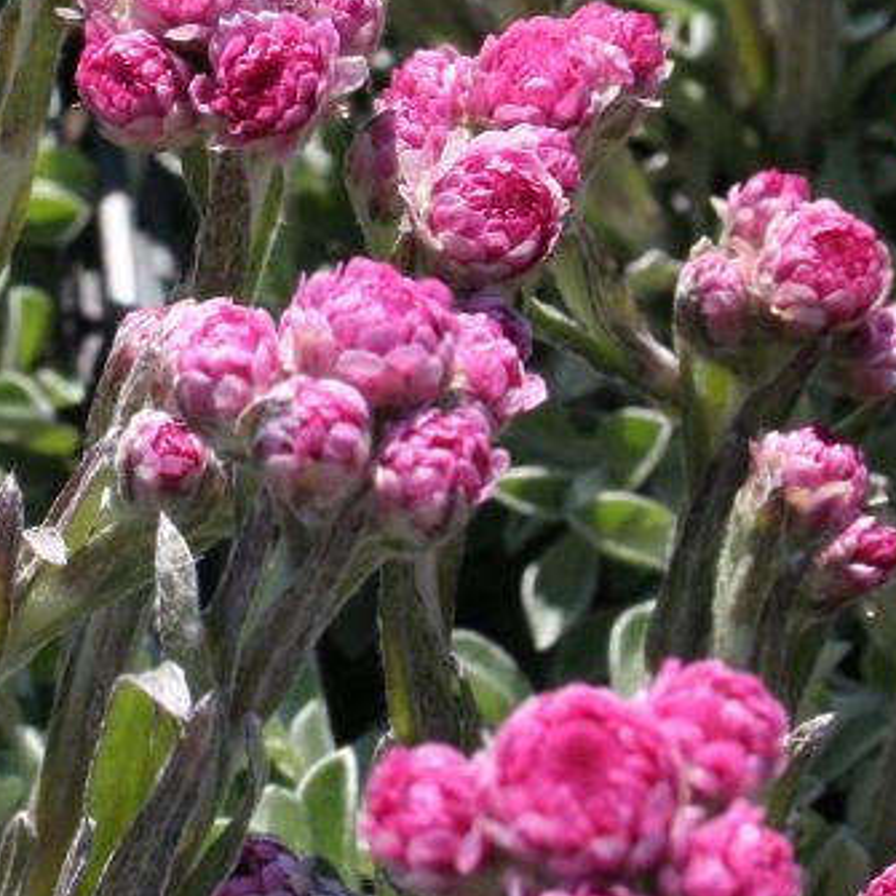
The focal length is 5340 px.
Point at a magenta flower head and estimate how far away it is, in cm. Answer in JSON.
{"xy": [584, 787], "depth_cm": 30.9}
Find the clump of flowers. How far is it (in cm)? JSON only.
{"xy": [600, 833], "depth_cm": 30.8}
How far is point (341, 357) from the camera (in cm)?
33.7
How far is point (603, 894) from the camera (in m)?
0.310
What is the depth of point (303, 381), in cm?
33.8
